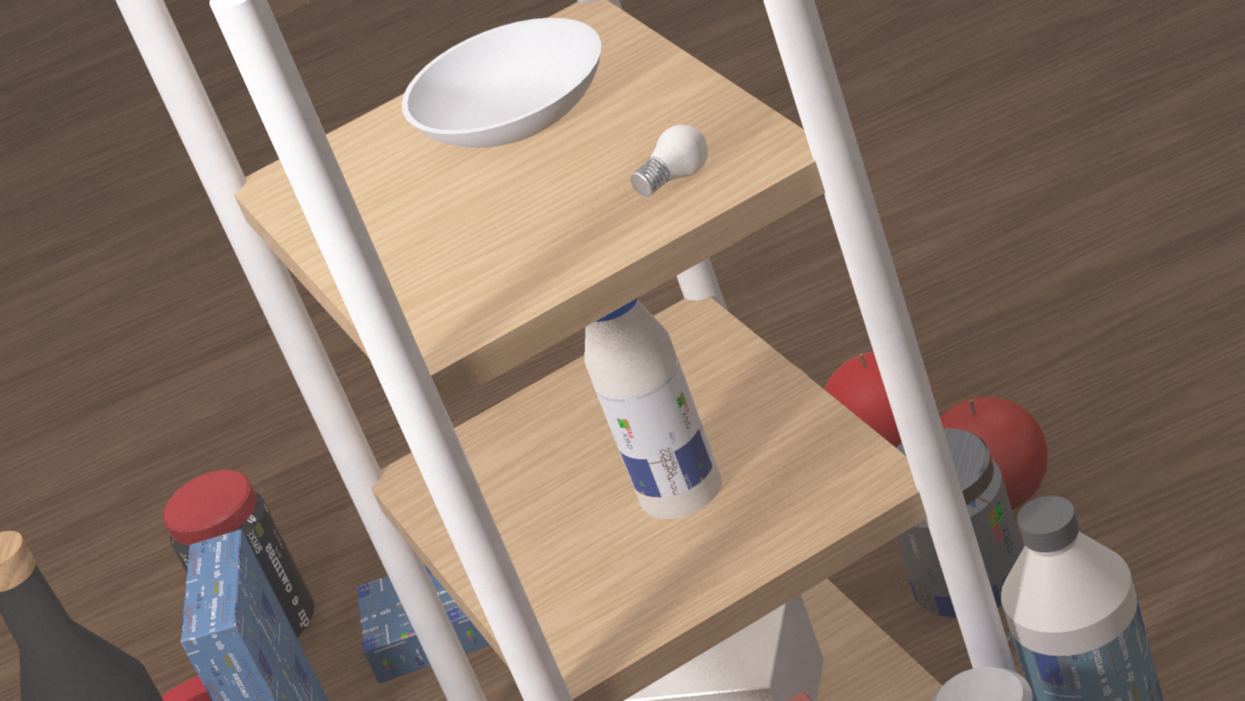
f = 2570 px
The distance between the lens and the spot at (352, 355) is 2.01 m.
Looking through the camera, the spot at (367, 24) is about 2.48 m away.
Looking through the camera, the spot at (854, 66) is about 2.13 m away.
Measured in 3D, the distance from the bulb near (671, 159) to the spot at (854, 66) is 0.96 m.
